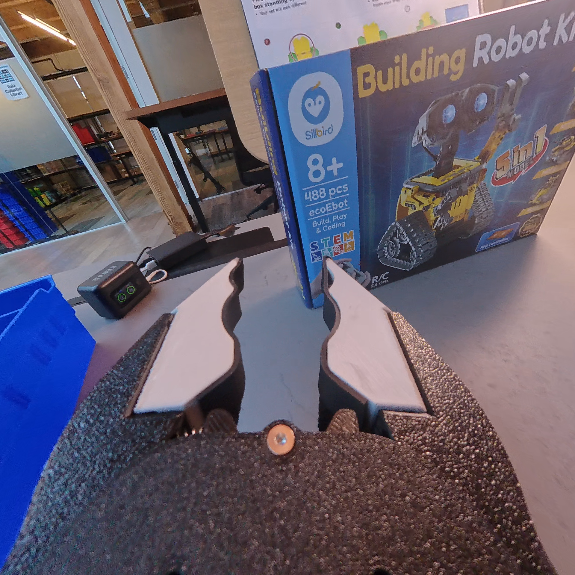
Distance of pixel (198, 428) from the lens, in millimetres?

65

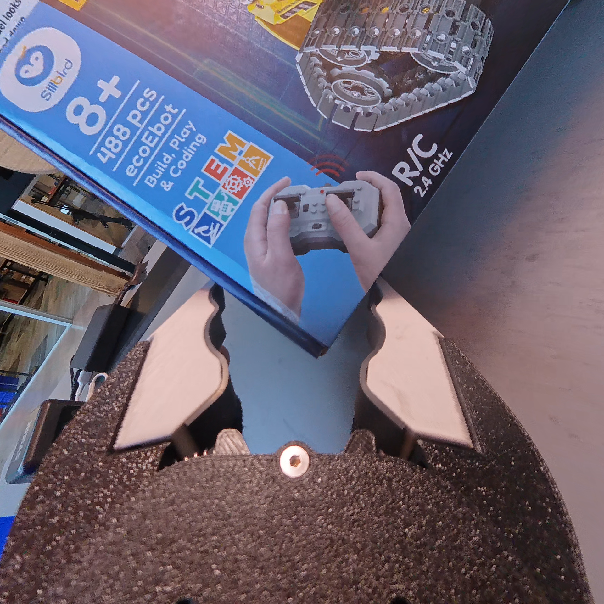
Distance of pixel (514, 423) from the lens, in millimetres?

64

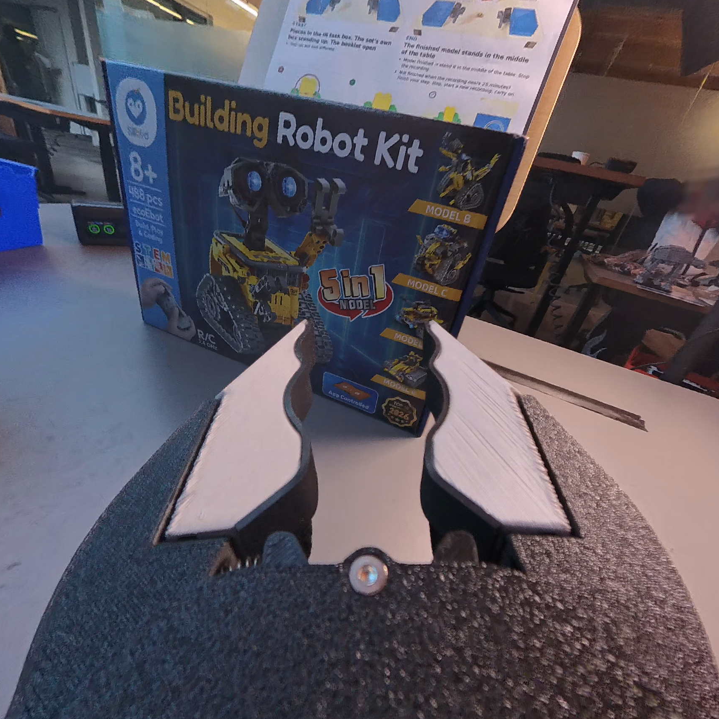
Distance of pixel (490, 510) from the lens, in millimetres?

64

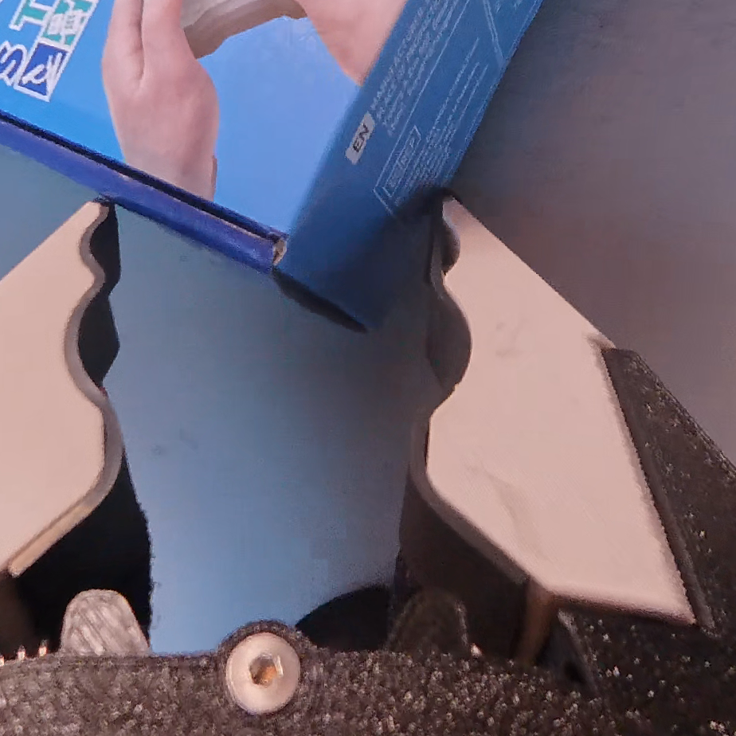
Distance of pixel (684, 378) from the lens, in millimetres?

155

